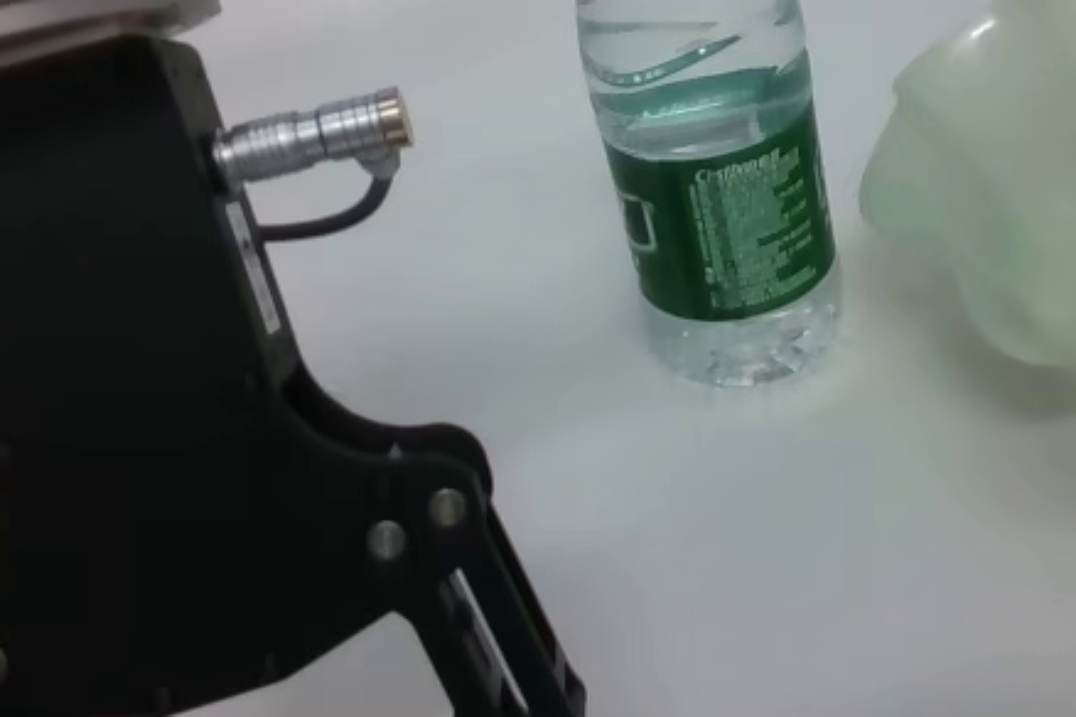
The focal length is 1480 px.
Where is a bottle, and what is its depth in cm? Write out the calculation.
Location: (686, 6)
Endpoints: (588, 80), (805, 37)
Span in pixels = √((805 - 588)² + (80 - 37)²) = 221 px
Actual span ≈ 5.8 cm
Distance = focal length · actual span / span in pixels = 1480 · 5.8 / 221 = 38.8 cm
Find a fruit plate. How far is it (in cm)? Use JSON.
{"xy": [1030, 133], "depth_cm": 47.0}
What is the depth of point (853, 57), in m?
0.590
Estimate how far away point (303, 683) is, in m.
0.371
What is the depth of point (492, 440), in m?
0.432
